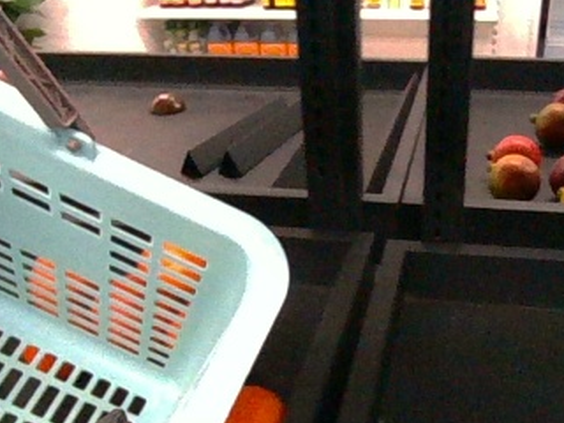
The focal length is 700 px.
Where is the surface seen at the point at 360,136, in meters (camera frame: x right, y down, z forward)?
(0.093, -0.087, 0.832)

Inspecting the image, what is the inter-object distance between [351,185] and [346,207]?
1.07 inches

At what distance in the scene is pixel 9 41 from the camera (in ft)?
1.070

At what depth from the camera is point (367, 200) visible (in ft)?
2.970

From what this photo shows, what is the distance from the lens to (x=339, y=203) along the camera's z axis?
853mm

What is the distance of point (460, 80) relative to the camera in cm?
80.8

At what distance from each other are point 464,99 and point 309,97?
0.603 ft

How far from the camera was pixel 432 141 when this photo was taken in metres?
0.851

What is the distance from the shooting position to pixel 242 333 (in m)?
0.311

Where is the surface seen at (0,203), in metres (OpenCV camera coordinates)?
(-0.152, -0.003, 0.400)

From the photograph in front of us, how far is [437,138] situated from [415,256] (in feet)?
0.485

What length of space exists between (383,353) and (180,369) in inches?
10.38

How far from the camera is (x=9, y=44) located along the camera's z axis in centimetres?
32.6

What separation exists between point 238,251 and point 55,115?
105 millimetres

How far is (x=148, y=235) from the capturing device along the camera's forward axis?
372mm

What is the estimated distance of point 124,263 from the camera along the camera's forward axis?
1.289 ft

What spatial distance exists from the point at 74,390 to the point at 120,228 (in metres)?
0.131

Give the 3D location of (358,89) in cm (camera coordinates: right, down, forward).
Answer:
(8.8, -13.7, 80.2)
